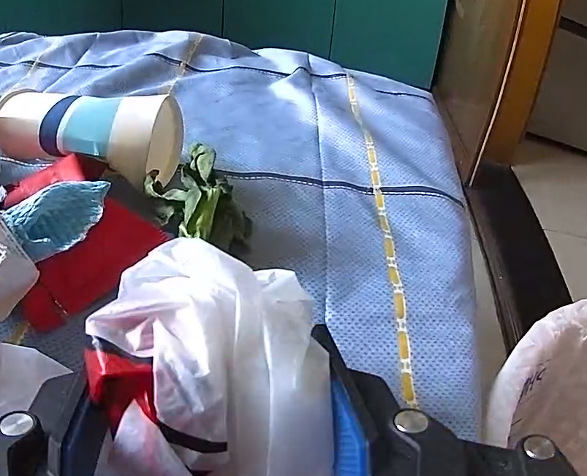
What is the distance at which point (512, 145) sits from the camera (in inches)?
51.17

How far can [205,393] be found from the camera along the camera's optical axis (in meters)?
0.079

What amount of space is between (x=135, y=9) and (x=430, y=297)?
5.699 ft

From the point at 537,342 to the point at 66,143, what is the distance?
9.86 inches

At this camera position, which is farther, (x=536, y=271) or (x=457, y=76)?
(x=457, y=76)

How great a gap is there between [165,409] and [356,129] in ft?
0.884

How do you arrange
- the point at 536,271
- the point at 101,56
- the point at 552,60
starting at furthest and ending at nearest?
the point at 552,60 > the point at 536,271 > the point at 101,56

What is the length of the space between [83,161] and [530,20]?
4.017 ft

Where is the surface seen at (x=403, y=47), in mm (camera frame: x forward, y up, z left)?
(1561, 708, -435)

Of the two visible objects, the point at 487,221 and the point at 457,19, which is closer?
the point at 487,221

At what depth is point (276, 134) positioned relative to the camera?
300mm

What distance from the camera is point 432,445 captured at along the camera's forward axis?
2.88 inches

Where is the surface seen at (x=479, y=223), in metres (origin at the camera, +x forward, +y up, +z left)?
(1.102, 0.035, -0.486)

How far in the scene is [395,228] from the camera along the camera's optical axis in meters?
0.239

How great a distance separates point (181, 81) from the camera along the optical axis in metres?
0.352

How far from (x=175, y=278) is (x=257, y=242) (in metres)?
0.117

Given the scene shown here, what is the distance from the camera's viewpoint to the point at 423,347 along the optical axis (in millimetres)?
180

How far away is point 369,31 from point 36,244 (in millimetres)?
1632

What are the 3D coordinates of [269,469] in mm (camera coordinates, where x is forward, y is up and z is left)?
(81, -46, 3)

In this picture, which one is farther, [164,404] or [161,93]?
[161,93]

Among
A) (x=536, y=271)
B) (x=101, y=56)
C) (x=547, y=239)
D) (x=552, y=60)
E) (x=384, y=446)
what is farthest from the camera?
(x=552, y=60)

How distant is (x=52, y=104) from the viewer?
0.187 m

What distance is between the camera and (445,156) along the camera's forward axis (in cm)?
30.8
